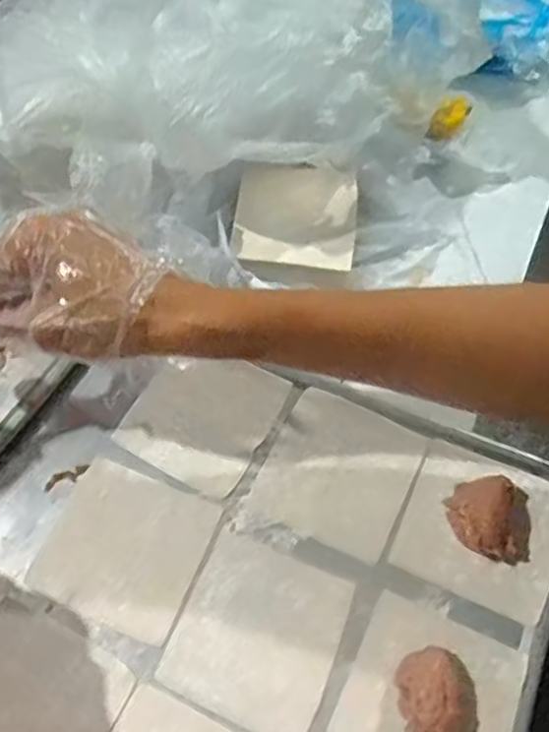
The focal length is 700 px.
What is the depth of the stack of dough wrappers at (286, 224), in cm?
44.5
